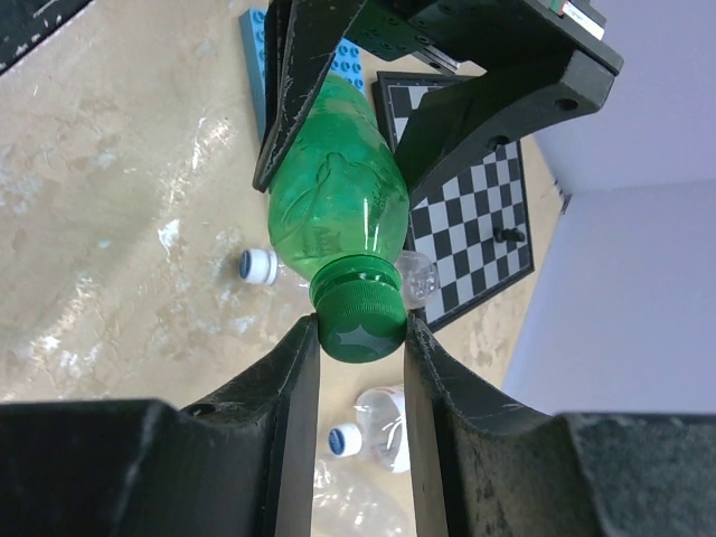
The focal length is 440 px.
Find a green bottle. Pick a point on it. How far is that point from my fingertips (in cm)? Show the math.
Where the fingertips would meet: at (362, 328), depth ≈ 14.9 cm
Green bottle: at (339, 206), depth ≈ 16.3 cm
Ahead = object depth − fingertip depth = 16.3 − 14.9 = 1.4 cm
Right of the fingertips ≈ -0.9 cm
Down from the fingertips ≈ -4.3 cm
Straight-line distance = √(ahead² + right² + down²) = √(1.4² + (-0.9)² + (-4.3)²) = 4.6 cm
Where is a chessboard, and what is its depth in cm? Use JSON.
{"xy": [455, 220], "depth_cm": 58.6}
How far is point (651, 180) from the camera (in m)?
0.82
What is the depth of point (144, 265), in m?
0.34
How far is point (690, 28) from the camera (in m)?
0.60
